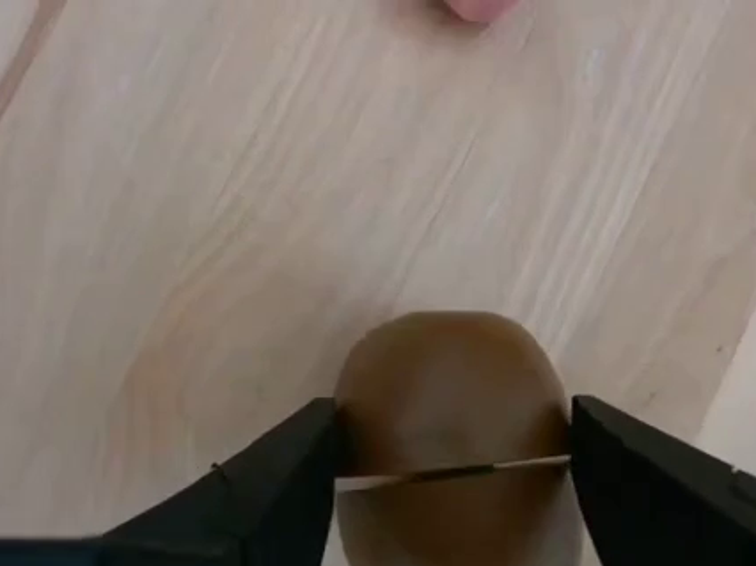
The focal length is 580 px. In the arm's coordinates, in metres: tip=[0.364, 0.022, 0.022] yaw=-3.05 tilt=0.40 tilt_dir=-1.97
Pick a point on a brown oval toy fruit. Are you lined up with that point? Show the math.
Brown oval toy fruit: at (462, 547)
Spot straight below the gripper: (449, 420)
Offset right in the picture ≈ -0.004 m
Offset up in the picture ≈ -0.018 m
Picture right, in the arm's axes = (cos(yaw), sin(yaw)) = (cos(-3.05), sin(-3.05)) = (-0.996, -0.091)
Picture up, in the arm's axes = (-sin(yaw), cos(yaw)) = (0.091, -0.996)
Move = offset right × picture right + offset up × picture up = -0.004 × (-0.996, -0.091) + (-0.018) × (0.091, -0.996) = (0.002, 0.018) m
New position = tip + move = (0.364, 0.022) + (0.002, 0.018) = (0.366, 0.040) m
Length of the move = √(0.002² + 0.018²) = 0.018 m
Lined up (within 0.02 m)? 0.018 < 0.02, so yes
